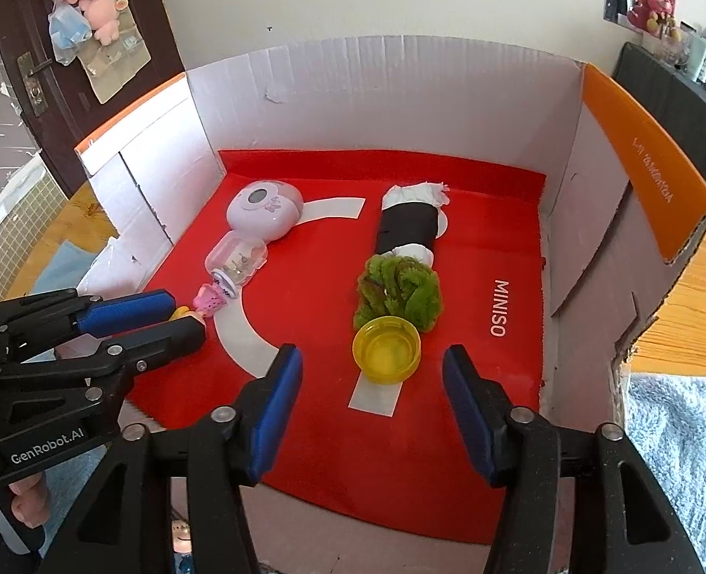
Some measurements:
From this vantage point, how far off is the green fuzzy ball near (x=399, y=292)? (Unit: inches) around 5.7 inches
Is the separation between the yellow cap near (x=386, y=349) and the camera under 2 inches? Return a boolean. false
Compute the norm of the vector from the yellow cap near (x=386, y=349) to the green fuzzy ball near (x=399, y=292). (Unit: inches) around 1.1 inches
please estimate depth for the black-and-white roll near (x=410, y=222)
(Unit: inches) around 6.8 inches
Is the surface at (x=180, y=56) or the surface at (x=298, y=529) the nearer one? the surface at (x=298, y=529)
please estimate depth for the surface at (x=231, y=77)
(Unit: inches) around 7.3 inches
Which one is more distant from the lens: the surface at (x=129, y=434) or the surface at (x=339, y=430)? the surface at (x=339, y=430)
